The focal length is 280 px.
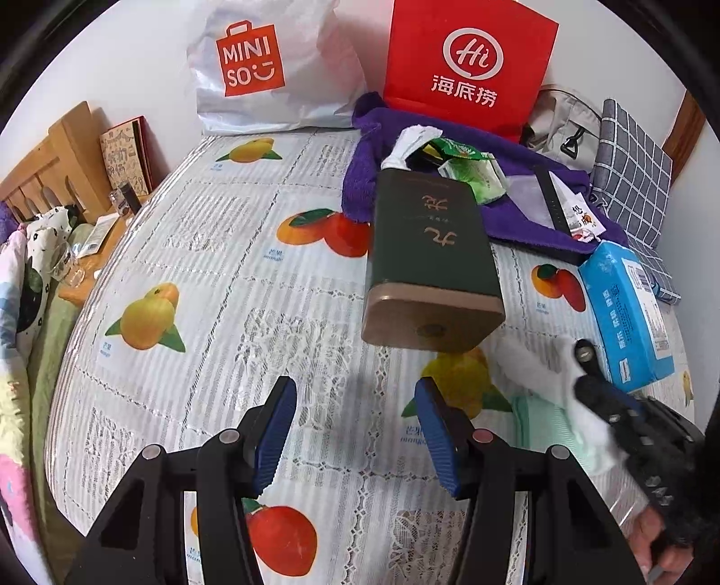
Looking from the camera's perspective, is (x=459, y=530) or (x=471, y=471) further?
(x=459, y=530)

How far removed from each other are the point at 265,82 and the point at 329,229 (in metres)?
0.22

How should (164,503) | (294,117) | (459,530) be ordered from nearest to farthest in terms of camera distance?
1. (164,503)
2. (459,530)
3. (294,117)

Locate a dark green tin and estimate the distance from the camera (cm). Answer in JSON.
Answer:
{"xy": [428, 251], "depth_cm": 15.1}

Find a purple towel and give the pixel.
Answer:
(369, 178)

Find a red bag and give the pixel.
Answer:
(468,67)

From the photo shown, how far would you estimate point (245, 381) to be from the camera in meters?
0.17

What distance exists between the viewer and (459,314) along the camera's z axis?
0.471ft

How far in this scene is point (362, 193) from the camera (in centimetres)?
21.7

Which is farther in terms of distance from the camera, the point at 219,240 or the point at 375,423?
the point at 219,240

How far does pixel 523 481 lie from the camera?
61 mm

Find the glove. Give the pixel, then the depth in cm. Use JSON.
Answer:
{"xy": [531, 365], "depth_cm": 17.5}

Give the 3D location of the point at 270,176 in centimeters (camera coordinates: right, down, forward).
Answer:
(-9.4, -15.1, 27.0)

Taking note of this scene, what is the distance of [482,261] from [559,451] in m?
0.12

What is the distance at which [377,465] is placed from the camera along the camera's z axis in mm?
151

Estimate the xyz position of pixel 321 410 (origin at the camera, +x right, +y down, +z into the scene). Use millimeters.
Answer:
(-21, 61, 165)

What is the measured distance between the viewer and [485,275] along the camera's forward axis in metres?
0.15

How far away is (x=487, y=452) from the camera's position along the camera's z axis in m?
0.07

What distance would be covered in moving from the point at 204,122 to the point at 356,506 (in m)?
0.50

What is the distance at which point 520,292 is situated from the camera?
0.736ft

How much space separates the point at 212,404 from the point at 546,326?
27.8 cm

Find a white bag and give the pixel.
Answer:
(269, 67)

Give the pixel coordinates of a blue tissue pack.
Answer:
(630,315)
